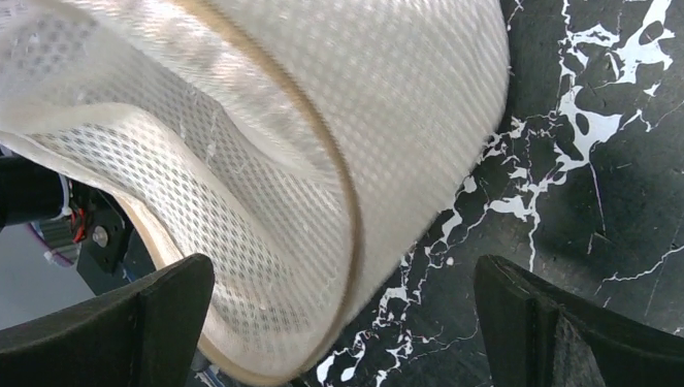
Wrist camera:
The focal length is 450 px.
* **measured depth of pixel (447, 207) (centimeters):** 23.7
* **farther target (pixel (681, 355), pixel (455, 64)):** pixel (455, 64)
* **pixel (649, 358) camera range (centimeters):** 5.8
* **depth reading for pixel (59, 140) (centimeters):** 16.8
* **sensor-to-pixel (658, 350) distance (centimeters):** 6.2
